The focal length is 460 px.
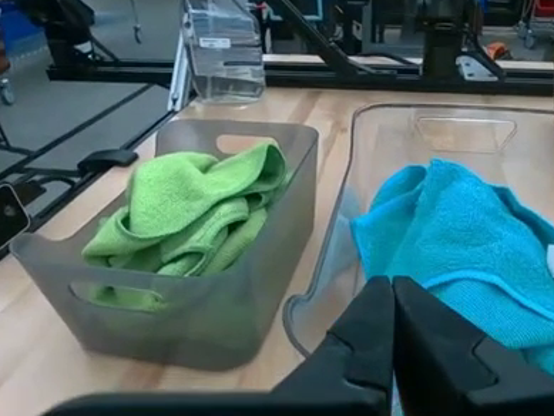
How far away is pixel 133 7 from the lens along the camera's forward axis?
4.11 metres

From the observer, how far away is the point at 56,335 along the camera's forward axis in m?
0.33

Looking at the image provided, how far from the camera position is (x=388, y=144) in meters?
0.53

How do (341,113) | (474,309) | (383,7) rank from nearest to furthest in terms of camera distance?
(474,309) → (383,7) → (341,113)

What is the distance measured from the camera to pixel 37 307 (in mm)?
353

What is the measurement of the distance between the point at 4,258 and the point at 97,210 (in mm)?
84

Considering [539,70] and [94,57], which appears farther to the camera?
[94,57]

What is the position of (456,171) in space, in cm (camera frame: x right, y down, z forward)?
(12.6, -2.6, 30.8)

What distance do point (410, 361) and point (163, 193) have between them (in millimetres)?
254

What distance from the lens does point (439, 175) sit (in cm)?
31.3

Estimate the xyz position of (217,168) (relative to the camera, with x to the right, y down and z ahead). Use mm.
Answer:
(-41, -28, 342)

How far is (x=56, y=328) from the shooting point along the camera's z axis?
1.090ft

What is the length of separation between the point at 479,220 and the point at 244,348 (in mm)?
161

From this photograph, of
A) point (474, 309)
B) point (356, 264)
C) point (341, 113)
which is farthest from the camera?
point (341, 113)

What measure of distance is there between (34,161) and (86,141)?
0.31 meters

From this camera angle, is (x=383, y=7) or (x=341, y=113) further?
(x=341, y=113)

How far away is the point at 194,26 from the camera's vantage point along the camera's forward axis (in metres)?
0.67

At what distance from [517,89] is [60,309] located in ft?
2.03

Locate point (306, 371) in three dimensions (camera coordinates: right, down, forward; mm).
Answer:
(4, 22, 62)

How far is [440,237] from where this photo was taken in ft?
0.87

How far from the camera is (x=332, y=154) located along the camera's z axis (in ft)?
1.69

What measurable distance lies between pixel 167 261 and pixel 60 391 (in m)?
0.10

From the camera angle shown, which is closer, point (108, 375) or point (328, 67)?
point (108, 375)
